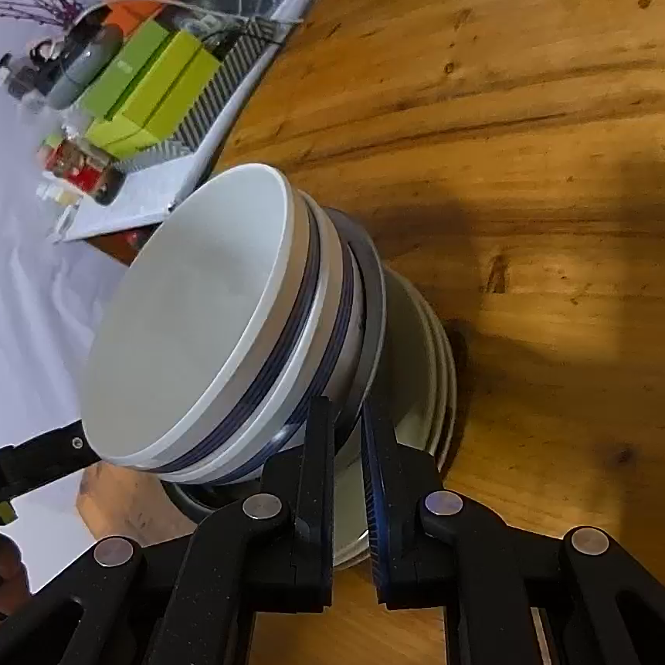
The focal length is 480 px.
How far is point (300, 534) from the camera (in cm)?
7.4
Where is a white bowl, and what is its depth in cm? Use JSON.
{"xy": [320, 368], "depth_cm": 12.4}
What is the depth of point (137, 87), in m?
0.537
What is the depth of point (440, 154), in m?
0.258
